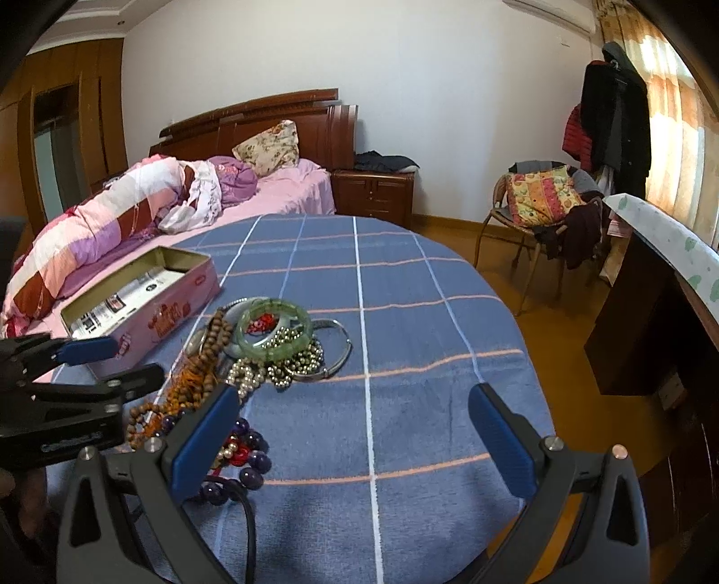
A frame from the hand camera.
Query: If I'm looking through this camera, how far away is the rectangular tin at column 148, row 306 in m? Just the number.
Result: 0.22
Query: How far is the point at column 432, row 168 from where the picture was taken in m? Just the number.
Result: 1.80
Query: distance camera the point at column 307, row 185
[m] Just the number.
Result: 1.39
Query: need distance the point at column 432, row 168 to the rectangular tin at column 148, row 306
[m] Just the number.
Result: 2.05
Query: Pick the farther one: the point at column 482, row 197 or the point at column 278, row 109.
Result: point at column 482, row 197
Query: From this vantage point, how far off is the point at column 432, row 107 in m? Just the number.
Result: 1.51
Query: How far from the camera would you say the point at column 414, row 109 is in m? Just the number.
Result: 1.56
Query: Using depth, how far is the point at column 432, row 107 from the point at column 416, row 529 in m? Just the number.
Result: 2.15
